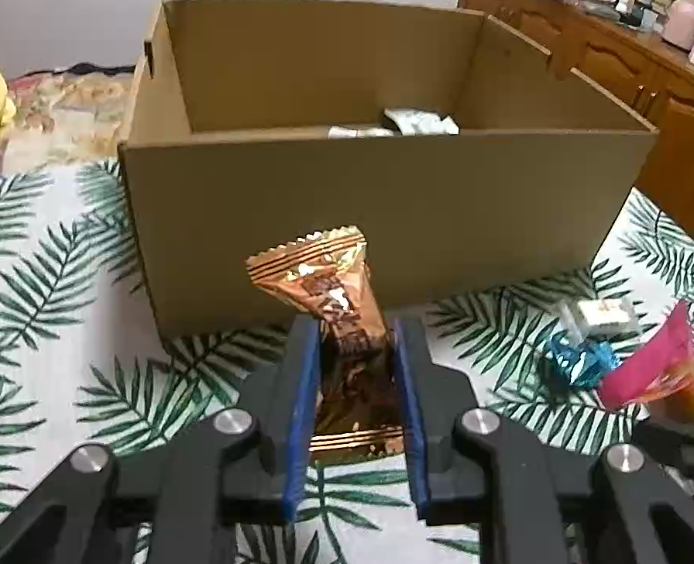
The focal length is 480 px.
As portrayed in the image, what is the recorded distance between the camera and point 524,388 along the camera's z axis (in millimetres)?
258

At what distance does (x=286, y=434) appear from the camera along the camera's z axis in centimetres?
8.4

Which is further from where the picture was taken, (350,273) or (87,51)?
(87,51)

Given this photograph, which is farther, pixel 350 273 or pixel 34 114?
pixel 34 114

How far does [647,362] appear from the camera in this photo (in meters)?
0.150

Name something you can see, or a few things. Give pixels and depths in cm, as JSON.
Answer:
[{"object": "open cardboard box", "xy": [388, 220], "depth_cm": 22.9}, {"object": "copper foil snack packet", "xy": [322, 286], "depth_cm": 13.7}]

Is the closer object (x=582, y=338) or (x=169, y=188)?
(x=169, y=188)

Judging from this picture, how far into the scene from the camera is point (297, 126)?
1.398 ft

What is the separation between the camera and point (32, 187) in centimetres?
31.7

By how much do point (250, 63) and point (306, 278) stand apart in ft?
0.997

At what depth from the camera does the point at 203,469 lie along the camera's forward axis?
7.3cm

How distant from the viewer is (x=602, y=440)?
23.4 centimetres

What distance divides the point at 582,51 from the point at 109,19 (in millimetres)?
1830

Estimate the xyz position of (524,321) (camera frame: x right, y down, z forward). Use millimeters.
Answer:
(113, 27, 291)

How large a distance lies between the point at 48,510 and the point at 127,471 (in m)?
0.018

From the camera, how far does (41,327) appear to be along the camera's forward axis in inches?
9.36

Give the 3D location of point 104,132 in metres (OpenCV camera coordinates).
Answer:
(-0.521, -0.299, 0.884)

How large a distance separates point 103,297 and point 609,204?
0.330m
